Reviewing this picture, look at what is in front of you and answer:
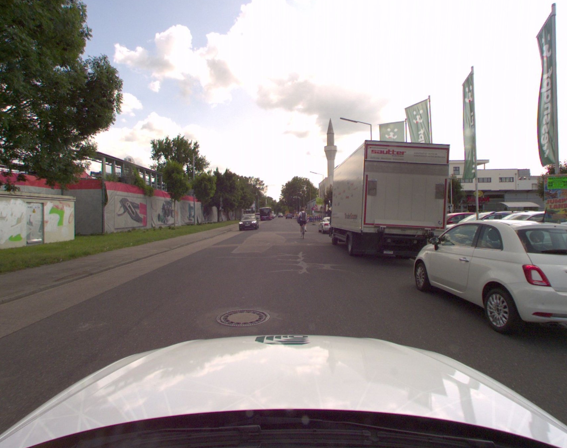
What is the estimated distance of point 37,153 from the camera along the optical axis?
1040 cm

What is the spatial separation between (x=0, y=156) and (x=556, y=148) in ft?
50.1

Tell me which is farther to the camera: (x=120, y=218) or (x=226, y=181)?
(x=226, y=181)

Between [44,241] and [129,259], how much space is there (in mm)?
8907

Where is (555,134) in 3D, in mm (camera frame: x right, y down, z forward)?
(7127, -2328, 8533)

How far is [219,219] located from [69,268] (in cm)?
4486

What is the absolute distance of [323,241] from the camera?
17.8 meters

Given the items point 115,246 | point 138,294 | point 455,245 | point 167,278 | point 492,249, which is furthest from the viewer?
point 115,246

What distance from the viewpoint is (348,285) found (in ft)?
22.6

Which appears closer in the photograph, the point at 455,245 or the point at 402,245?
the point at 455,245

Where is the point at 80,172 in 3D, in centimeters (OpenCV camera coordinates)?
(-758, -190, 1184)

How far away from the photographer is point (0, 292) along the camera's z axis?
718cm

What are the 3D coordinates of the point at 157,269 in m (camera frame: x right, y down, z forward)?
(-3.68, 1.29, 9.40)

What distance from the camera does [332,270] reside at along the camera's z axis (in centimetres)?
863

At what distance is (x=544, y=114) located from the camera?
9404 millimetres

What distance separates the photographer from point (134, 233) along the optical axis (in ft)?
79.7

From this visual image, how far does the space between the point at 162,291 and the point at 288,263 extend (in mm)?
4242

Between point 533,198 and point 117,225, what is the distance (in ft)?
212

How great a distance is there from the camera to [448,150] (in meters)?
9.72

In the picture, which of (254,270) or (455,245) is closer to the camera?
(455,245)

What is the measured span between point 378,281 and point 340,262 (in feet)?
8.71

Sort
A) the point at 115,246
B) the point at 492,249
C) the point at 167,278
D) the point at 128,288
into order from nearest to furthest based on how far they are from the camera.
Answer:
the point at 492,249 < the point at 128,288 < the point at 167,278 < the point at 115,246

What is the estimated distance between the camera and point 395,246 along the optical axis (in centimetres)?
1060
